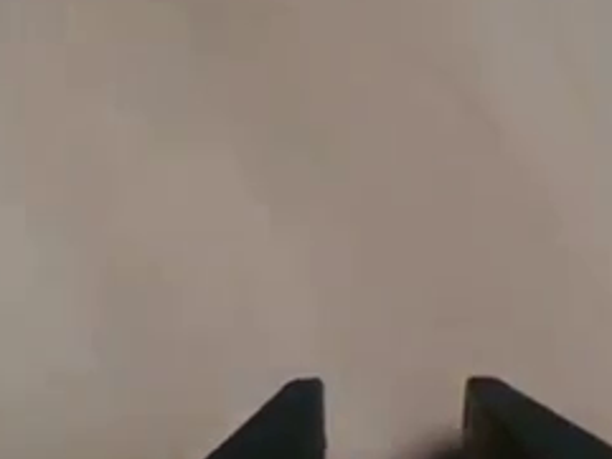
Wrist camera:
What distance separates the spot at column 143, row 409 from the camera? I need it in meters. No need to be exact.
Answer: 0.17
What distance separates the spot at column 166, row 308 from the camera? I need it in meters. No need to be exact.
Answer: 0.18
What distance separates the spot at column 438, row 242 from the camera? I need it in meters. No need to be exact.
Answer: 0.21
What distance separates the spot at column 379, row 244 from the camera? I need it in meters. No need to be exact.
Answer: 0.20
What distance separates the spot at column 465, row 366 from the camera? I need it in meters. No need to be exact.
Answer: 0.20
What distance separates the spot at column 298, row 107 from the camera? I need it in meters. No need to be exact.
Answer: 0.21
